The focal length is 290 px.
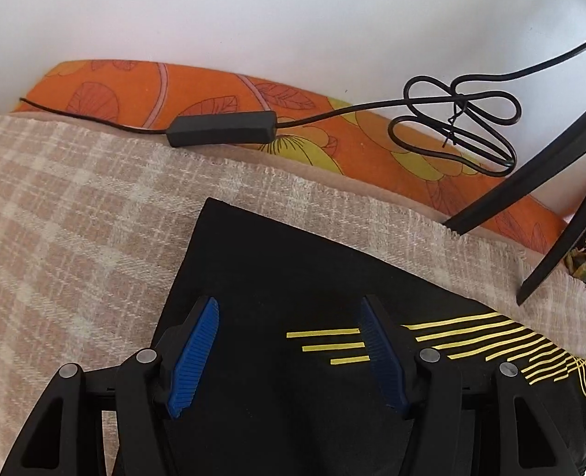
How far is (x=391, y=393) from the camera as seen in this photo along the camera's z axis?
70 mm

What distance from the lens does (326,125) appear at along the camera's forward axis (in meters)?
0.201

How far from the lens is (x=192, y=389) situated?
0.076 metres

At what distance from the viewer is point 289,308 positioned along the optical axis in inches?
5.03

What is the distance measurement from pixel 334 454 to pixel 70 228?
181 mm

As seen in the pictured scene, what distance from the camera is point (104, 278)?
0.121 meters

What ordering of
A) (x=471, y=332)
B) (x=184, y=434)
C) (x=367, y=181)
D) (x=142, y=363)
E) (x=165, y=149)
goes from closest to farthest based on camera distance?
(x=142, y=363) → (x=184, y=434) → (x=471, y=332) → (x=165, y=149) → (x=367, y=181)

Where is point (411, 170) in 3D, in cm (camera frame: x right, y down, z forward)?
(9.2, -5.1, 20.1)

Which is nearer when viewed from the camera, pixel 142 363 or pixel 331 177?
pixel 142 363

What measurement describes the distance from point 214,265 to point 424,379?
0.100 metres

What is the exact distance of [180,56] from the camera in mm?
198

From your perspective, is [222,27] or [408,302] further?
[222,27]

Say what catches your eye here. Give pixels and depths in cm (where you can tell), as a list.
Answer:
- beige plaid blanket (40, 206)
- orange floral mattress (211, 93): 19.8 cm
- inline box (222, 130): 15.4 cm

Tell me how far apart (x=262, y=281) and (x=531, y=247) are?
0.253 meters

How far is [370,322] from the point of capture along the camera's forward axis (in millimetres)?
98

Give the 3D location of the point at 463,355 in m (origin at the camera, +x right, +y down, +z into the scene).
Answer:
(0.097, 0.068, 0.130)

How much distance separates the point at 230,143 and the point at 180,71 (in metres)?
0.111

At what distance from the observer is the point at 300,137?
19.0 centimetres
